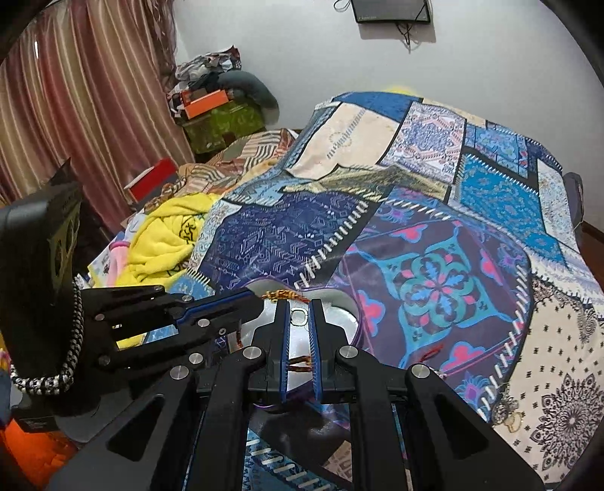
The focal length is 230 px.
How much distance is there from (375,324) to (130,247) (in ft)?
1.769

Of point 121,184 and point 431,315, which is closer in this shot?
point 431,315

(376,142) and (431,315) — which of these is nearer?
(431,315)

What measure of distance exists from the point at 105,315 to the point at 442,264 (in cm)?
26.2

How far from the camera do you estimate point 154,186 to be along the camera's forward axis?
0.995 metres

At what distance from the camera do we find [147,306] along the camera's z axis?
4.86 inches

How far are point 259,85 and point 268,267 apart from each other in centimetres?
154.5

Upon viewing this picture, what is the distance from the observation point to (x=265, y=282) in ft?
0.619

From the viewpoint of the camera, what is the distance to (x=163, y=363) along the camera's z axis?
89 millimetres

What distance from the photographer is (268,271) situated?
227 millimetres

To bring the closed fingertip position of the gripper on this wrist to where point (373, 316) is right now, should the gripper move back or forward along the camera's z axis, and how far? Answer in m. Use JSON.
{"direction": "forward", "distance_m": 0.050}

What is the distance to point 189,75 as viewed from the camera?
3.888ft

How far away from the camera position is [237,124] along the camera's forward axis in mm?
1395

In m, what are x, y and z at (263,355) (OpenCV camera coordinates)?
(-0.011, 0.038, 0.078)

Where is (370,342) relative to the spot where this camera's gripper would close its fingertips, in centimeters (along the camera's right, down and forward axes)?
(5.9, 3.6, 3.7)

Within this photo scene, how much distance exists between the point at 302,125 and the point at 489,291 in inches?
65.32

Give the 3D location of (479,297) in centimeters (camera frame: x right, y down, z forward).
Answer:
(15.9, 4.1, 15.1)

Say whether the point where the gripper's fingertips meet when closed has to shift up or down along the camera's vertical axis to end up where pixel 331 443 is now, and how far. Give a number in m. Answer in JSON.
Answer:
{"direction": "down", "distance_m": 0.096}

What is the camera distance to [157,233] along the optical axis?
43.5cm

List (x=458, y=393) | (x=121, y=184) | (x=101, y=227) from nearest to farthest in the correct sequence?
(x=458, y=393), (x=101, y=227), (x=121, y=184)

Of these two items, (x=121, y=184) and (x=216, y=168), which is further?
(x=121, y=184)

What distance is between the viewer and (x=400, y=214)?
0.773ft

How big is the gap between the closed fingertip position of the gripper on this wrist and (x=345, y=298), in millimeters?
57

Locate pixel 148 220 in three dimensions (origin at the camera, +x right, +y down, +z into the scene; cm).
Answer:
(-33.1, -6.7, 45.4)

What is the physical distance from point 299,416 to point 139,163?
6.152 ft

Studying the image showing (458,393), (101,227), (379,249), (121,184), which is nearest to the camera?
(458,393)

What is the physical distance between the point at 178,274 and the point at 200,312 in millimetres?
315
